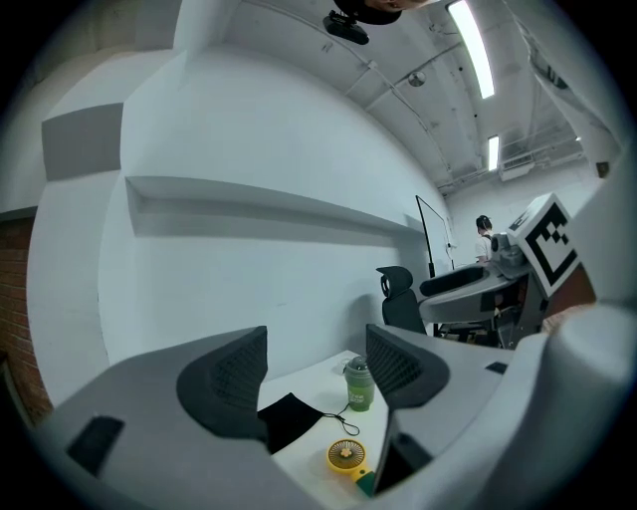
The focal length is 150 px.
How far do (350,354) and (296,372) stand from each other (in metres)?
0.266

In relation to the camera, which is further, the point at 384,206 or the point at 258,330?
the point at 384,206

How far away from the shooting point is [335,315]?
0.755 meters

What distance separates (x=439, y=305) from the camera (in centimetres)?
11.7

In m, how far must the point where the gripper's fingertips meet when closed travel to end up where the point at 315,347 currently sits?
0.671

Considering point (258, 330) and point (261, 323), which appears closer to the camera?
point (258, 330)

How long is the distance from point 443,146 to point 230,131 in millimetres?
3420

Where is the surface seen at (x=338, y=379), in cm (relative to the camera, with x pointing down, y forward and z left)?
(45.5, 44.7, -7.2)

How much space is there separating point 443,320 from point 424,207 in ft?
4.586

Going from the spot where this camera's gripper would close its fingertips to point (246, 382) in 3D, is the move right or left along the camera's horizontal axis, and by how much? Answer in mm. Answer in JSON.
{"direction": "left", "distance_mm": 47}

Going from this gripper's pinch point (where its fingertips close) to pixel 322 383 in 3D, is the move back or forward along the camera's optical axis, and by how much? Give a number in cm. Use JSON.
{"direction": "forward", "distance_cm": 31.6}

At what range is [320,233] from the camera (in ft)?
2.615

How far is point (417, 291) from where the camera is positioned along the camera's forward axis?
55.54 inches

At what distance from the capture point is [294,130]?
2.074ft

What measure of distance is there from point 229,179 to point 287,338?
0.646m

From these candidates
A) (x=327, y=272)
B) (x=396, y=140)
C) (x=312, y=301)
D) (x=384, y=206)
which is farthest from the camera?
(x=396, y=140)

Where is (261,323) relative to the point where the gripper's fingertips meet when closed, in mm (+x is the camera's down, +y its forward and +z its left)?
(225, 432, 236)

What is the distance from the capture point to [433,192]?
2.605m

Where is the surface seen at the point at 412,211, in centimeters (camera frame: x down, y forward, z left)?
(-42.2, 135.8, -95.4)

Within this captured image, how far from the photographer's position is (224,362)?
49 millimetres

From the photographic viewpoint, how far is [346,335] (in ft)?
2.529

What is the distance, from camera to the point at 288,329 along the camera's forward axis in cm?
59.9

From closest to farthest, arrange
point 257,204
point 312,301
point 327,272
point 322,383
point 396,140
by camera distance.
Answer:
point 322,383, point 257,204, point 312,301, point 327,272, point 396,140

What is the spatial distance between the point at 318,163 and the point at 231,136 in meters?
0.404

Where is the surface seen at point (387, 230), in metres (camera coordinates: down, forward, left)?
(-0.195, 1.226, -0.596)

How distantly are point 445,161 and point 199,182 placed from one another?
3.990 metres

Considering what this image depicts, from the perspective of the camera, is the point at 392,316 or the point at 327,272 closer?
the point at 392,316
